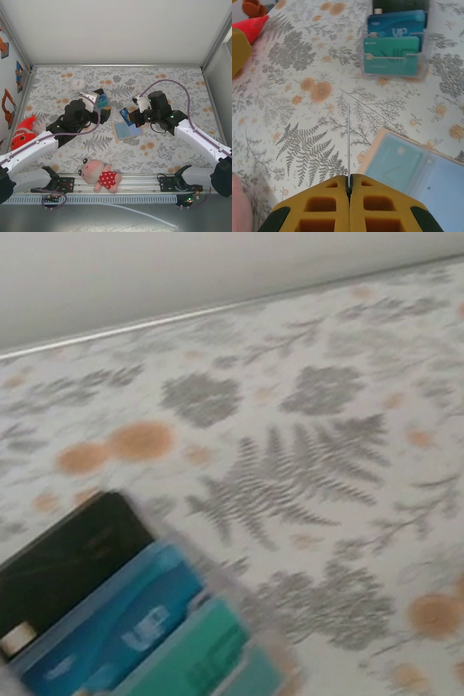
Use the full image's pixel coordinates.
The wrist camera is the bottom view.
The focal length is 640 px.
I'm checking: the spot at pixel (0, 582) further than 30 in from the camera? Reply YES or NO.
NO.
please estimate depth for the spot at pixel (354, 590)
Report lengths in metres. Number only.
0.361
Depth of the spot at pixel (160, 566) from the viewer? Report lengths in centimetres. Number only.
31.0
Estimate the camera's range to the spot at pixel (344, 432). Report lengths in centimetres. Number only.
45.4
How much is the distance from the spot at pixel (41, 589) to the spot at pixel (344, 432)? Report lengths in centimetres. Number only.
23.9
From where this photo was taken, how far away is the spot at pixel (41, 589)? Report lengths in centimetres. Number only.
29.9
